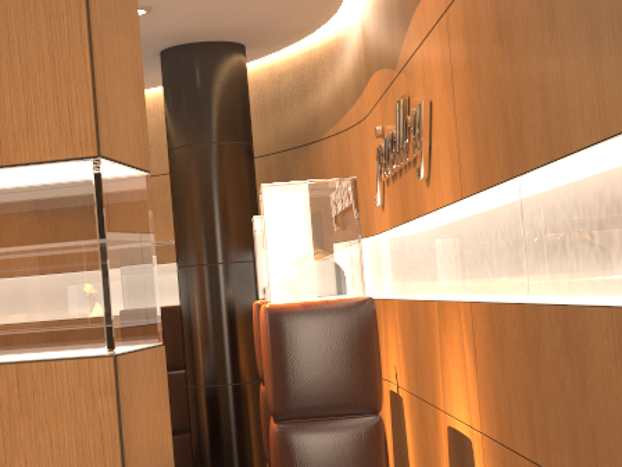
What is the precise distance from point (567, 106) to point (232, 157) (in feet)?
17.6

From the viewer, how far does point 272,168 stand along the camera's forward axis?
945 centimetres

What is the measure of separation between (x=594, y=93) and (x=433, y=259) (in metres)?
2.66

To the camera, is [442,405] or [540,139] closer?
[540,139]

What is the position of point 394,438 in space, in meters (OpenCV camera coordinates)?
(0.52, 1.27, 7.64)

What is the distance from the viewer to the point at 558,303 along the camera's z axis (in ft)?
11.8

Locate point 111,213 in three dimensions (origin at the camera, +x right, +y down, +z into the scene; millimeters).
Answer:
(-413, -42, 2532)

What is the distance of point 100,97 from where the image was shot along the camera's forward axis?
2.51 m

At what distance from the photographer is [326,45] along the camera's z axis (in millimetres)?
8643

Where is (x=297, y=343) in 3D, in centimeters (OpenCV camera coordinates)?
(-6, 46, 508)

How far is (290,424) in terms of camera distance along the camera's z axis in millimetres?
5083

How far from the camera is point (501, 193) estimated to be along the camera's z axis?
4.21 metres

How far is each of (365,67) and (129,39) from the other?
4976 millimetres

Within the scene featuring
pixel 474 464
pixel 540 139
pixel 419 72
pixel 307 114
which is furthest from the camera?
pixel 307 114

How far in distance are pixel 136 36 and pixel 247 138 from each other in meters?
5.84

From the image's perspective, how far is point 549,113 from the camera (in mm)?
3520

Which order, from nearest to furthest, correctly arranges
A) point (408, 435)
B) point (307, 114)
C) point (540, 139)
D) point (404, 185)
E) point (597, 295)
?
1. point (597, 295)
2. point (540, 139)
3. point (404, 185)
4. point (408, 435)
5. point (307, 114)

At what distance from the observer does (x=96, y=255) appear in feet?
8.14

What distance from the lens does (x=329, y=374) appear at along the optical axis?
5083 mm

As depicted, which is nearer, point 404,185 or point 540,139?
point 540,139

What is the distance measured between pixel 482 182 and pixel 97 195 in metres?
2.26

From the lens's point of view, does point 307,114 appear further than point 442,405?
Yes

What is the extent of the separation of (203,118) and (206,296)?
1230 mm
